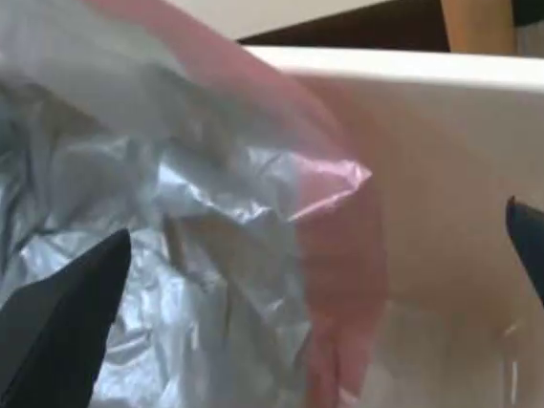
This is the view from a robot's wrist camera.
### What depth would a depth sensor at the camera report for the spot at pixel (350, 14)?
about 0.352 m

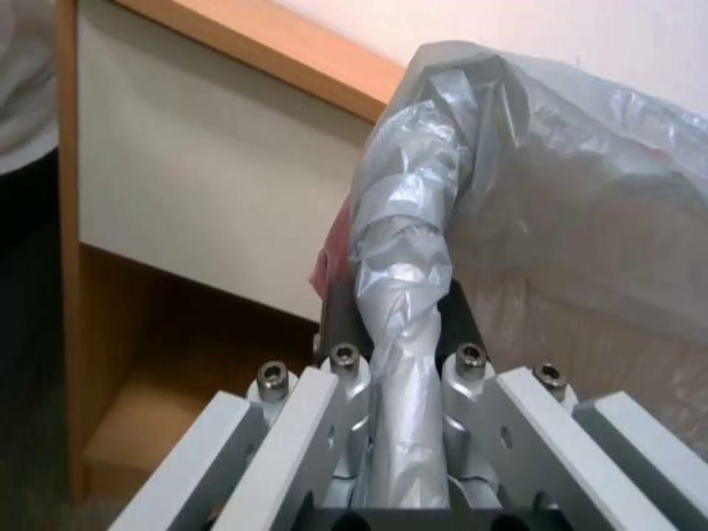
### What depth would a depth sensor at the camera report for the spot at pixel (226, 70)?
about 0.233 m

